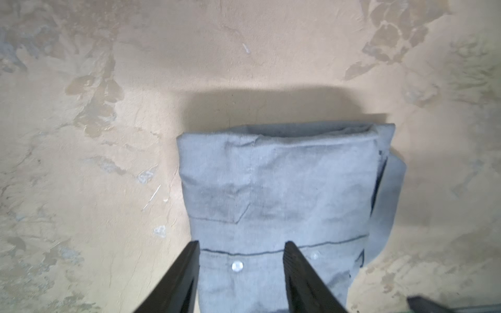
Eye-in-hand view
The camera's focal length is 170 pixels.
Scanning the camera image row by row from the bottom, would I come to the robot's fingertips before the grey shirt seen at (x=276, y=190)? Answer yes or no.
yes
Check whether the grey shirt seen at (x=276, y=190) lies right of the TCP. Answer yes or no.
yes
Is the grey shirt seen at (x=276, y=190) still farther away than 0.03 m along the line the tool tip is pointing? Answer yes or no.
yes
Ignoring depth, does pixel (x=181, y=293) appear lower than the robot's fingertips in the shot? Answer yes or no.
yes
